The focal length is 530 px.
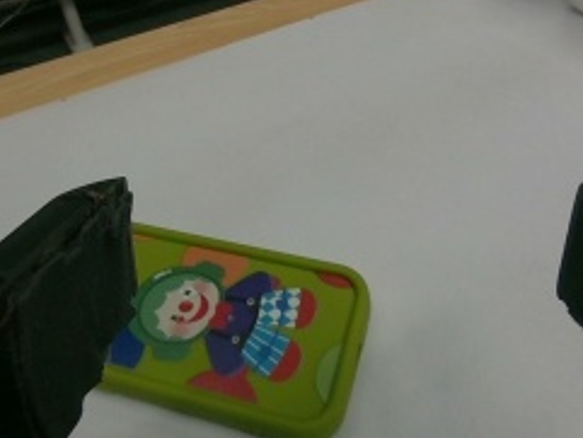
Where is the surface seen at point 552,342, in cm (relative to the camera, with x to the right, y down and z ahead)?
(10.7, 5.0, 21.5)

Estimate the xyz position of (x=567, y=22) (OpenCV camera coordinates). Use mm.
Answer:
(214, -152, 395)

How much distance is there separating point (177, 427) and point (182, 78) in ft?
0.792

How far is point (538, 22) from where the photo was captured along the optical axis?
1.302 feet

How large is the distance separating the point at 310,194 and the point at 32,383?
0.716 feet

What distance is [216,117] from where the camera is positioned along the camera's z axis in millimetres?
329

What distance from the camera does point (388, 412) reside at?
0.653 ft

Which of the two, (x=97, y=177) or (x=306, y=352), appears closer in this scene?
(x=306, y=352)

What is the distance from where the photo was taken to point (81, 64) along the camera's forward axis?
0.414 metres

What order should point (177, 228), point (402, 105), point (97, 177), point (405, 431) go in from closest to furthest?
point (405, 431)
point (177, 228)
point (97, 177)
point (402, 105)

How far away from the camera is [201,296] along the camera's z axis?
22.5cm

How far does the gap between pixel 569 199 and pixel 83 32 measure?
1.623m

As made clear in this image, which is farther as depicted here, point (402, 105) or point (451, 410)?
point (402, 105)

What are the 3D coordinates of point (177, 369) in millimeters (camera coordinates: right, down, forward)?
(-43, 57, 203)

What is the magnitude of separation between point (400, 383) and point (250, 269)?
78mm

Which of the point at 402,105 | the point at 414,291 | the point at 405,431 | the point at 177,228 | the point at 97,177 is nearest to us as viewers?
the point at 405,431

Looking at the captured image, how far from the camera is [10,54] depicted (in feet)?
5.371

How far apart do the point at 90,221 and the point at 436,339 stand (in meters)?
0.170

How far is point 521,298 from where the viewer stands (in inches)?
9.02

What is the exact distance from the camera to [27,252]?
7.2cm

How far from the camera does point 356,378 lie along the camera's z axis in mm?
208

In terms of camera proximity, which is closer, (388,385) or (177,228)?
(388,385)

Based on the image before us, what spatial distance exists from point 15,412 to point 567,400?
7.72 inches
